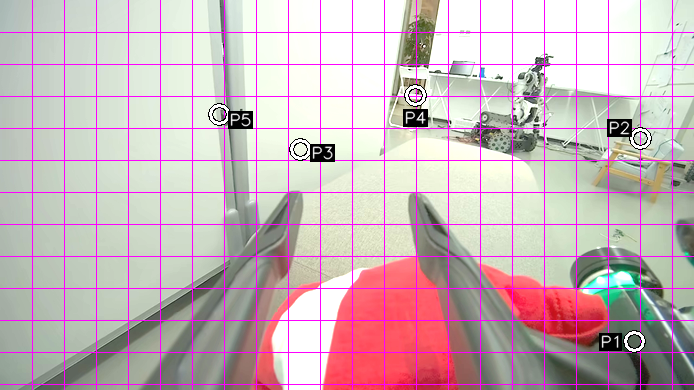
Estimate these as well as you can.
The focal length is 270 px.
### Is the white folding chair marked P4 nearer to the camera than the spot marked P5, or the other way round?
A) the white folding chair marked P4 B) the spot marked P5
B

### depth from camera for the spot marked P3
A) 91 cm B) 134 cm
A

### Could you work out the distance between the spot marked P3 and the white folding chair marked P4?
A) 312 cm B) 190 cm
A

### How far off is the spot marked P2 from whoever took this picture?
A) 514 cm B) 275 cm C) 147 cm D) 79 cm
B

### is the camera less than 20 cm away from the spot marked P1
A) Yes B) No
A

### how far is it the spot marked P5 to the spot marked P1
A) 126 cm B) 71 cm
B

